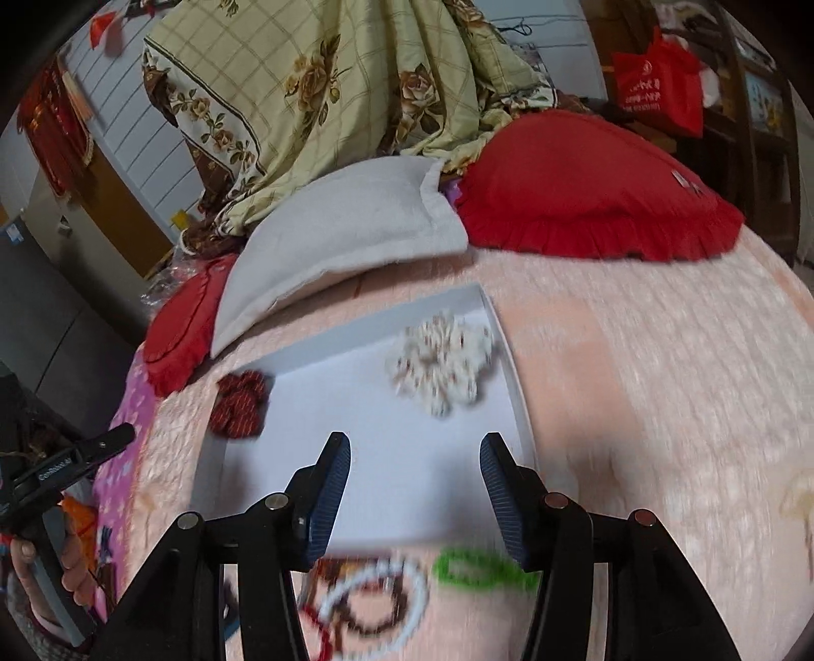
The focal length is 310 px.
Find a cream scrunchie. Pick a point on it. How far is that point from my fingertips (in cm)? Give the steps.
Where the fingertips would meet: pixel (412, 447), depth ≈ 12.9 cm
Cream scrunchie: pixel (442, 363), depth ≈ 23.8 cm
Forward = object depth − fingertip depth = 23.8 − 12.9 = 10.9 cm
Right of the fingertips ≈ 2.4 cm
Down from the fingertips ≈ -3.5 cm
Straight-line distance = √(forward² + right² + down²) = √(10.9² + 2.4² + (-3.5)²) = 11.7 cm
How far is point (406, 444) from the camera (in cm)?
24.5
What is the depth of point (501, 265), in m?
0.315
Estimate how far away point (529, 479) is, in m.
0.085
